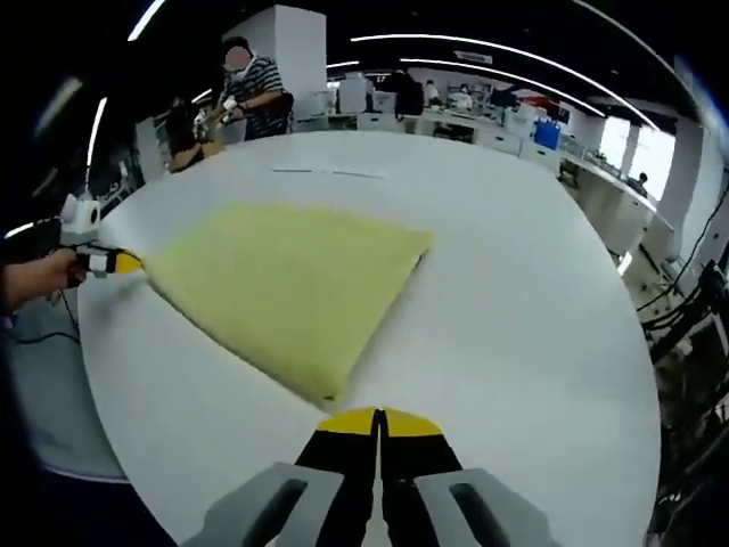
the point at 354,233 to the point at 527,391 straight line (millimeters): 223
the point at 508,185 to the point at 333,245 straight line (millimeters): 411
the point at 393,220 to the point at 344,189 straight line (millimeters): 135
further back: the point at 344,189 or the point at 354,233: point at 344,189
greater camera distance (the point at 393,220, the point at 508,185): point at 508,185
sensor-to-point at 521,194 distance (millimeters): 381
